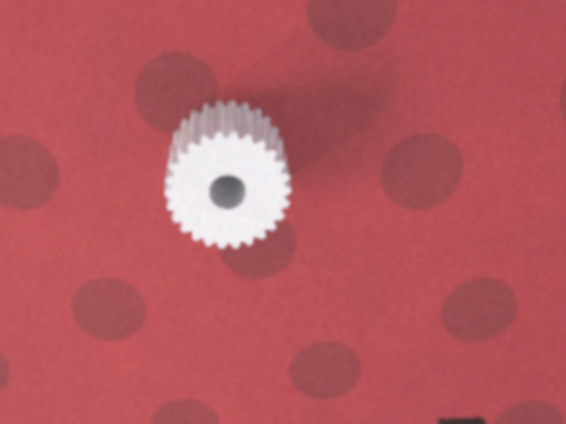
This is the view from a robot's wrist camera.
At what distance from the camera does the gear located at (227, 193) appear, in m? 0.193 m
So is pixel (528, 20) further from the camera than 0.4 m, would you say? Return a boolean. false
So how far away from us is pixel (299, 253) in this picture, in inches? 8.6 in
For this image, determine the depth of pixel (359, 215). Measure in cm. 21.5 cm
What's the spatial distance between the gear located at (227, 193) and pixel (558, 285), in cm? 9.7 cm
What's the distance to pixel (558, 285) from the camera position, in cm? 22.8 cm
